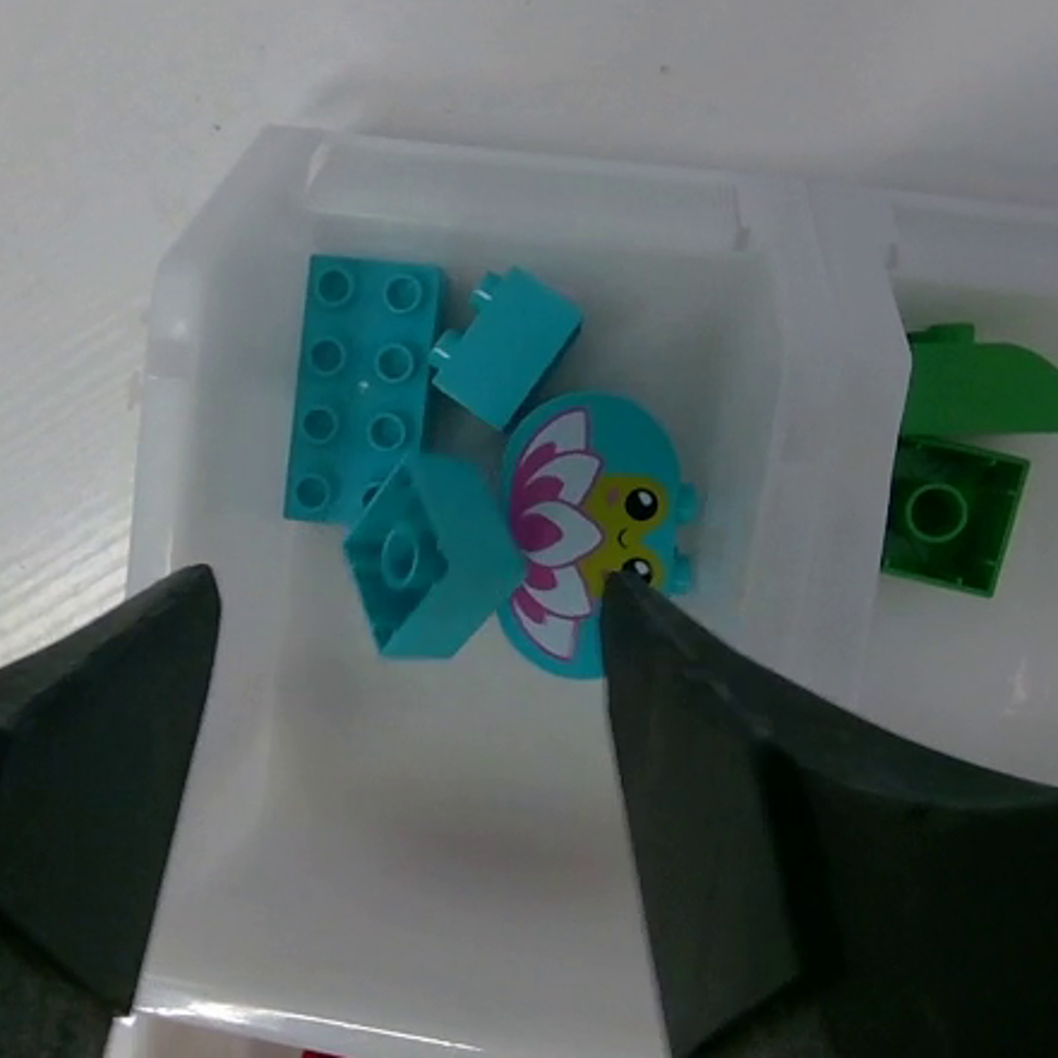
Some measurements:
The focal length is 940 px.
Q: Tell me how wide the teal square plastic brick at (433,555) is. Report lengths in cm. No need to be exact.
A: approx. 3 centimeters
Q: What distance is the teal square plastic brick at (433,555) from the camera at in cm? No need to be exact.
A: approx. 19 centimeters
